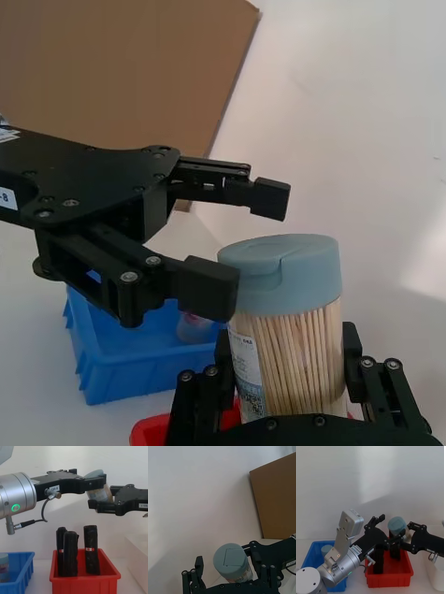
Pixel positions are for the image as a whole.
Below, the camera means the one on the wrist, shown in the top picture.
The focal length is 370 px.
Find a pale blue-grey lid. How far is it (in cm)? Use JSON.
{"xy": [294, 275], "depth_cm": 10.9}
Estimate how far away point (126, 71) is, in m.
0.745
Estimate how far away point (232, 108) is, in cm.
90.9
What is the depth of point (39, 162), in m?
0.150
